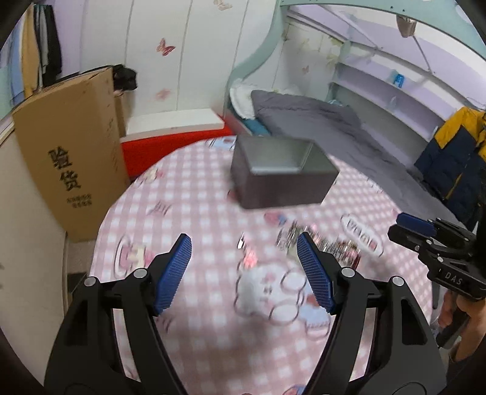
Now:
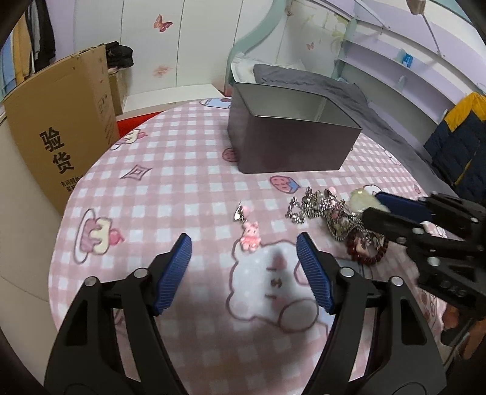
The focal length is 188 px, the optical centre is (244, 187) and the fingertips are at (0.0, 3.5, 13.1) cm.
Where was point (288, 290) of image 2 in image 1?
[276, 296]
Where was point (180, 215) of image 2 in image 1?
[198, 244]
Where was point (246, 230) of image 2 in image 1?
[246, 254]
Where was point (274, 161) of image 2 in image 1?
[268, 201]
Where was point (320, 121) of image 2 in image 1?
[305, 167]
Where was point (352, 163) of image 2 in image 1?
[333, 196]
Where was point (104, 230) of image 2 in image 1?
[140, 254]
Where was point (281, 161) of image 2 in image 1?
[274, 200]
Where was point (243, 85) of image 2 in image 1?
[243, 133]
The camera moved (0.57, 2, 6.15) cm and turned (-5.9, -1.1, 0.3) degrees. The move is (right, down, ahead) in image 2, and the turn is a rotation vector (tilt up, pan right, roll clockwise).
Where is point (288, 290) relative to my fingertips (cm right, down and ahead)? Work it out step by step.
Same point in image 1: (276, 296)
Lens distortion: too large to triangulate
Estimated depth ≈ 12.1 cm
Right of the camera ≈ 3.2 cm
Down from the camera ≈ 7.5 cm
Offset = (right, down, depth) - fingertips = (3.2, 7.5, 12.1) - (0.0, 3.5, 13.1) = (3.2, 4.0, -1.0) cm
Between the fingers? no
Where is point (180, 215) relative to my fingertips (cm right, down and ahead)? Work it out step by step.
Same point in image 1: (198, 244)
Lens distortion: small
Corrected for the turn = (198, 244) rotated by (5.9, 1.1, -0.3) degrees = (203, 223)
Disparity in x = 203 - 180 = 23 px
Pixels from centre = 203 - 244 = -41 px
Depth = (focal length * move right - pixels from centre * move ahead) / disparity = (188 * 0.57 - (-41) * 6.15) / 23 = (107.16 - (-252.15)) / 23 = 359.31 / 23 = 15.6 cm
Right of the camera ≈ -5.6 cm
Down from the camera ≈ 2.4 cm
Offset = (right, down, depth) - fingertips = (-5.6, 2.4, 15.6) - (0.0, 3.5, 13.1) = (-5.6, -1.1, 2.5) cm
Between the fingers? no
